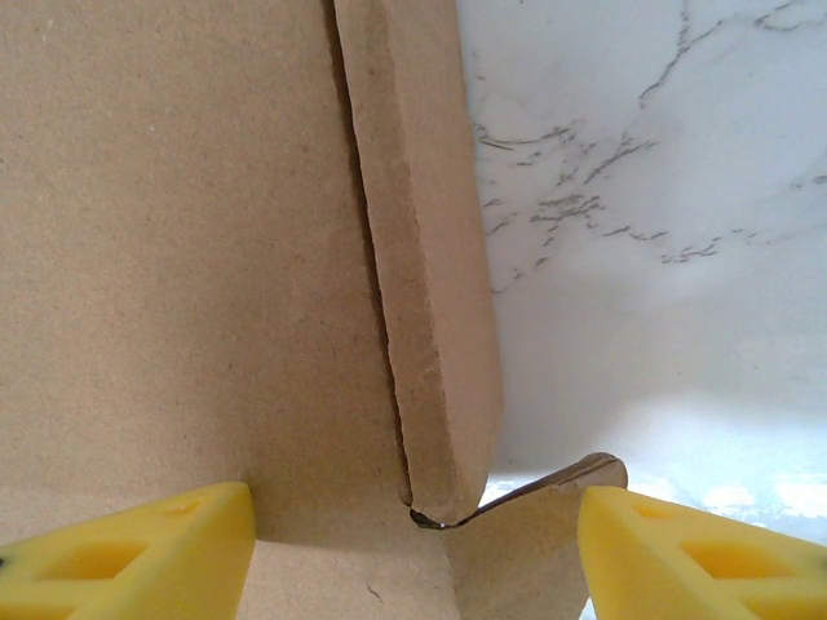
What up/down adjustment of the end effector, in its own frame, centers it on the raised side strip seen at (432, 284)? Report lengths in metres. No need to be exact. up 0.04m
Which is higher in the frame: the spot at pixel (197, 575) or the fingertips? the fingertips
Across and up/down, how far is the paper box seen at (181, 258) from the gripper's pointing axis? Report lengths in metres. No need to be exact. left 0.05m, up 0.04m
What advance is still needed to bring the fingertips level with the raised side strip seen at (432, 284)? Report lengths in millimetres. 10mm
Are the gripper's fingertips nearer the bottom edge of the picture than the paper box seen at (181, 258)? yes
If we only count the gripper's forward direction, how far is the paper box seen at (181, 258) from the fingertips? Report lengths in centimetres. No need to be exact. 2cm
